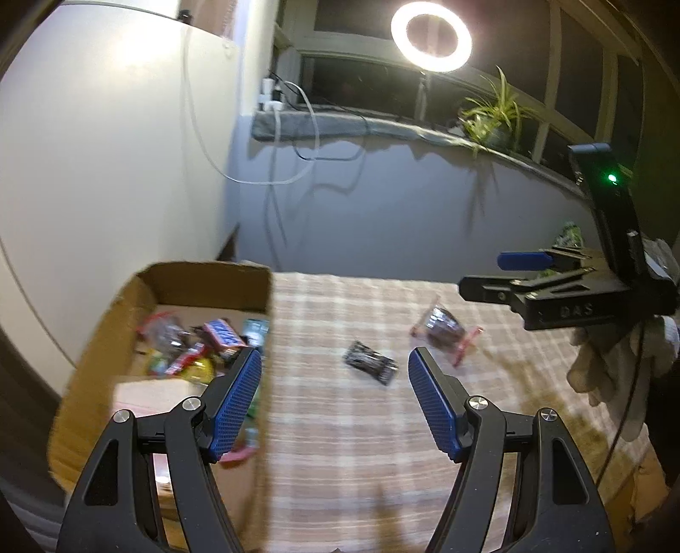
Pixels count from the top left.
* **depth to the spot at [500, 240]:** 30.2 in.
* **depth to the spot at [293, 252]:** 31.8 in.
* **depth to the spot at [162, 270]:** 10.0 in.
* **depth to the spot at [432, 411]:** 3.2 in.
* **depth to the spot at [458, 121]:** 43.9 in.
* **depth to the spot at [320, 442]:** 7.4 in.
